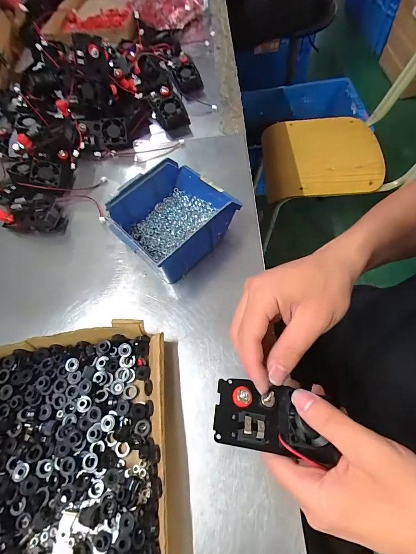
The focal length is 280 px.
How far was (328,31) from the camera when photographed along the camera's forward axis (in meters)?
1.12

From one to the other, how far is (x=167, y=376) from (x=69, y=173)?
15.07 inches

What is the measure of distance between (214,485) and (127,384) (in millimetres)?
130

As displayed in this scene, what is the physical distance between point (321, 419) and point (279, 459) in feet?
0.14

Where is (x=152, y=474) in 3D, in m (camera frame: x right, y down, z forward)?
(-0.051, 0.181, 0.256)

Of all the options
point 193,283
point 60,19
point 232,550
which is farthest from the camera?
point 60,19

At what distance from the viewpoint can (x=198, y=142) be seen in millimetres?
490

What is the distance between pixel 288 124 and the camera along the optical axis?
1.00m

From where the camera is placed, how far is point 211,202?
38.4cm

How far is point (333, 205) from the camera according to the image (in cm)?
127.7

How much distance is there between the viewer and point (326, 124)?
956 millimetres

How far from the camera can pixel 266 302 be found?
0.22 metres

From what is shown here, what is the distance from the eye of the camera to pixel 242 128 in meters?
0.49

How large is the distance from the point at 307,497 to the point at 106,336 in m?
0.24

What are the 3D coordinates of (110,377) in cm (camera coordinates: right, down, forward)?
(-10.8, 11.1, 30.9)

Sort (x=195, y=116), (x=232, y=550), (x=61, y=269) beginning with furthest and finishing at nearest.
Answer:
1. (x=195, y=116)
2. (x=61, y=269)
3. (x=232, y=550)

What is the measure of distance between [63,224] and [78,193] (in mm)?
57

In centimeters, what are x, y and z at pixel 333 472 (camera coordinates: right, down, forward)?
(8.5, 13.2, 18.8)

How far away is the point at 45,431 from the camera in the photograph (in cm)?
28.4

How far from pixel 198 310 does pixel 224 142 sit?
0.31 meters

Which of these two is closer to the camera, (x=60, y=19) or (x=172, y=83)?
(x=172, y=83)

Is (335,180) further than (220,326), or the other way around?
(335,180)
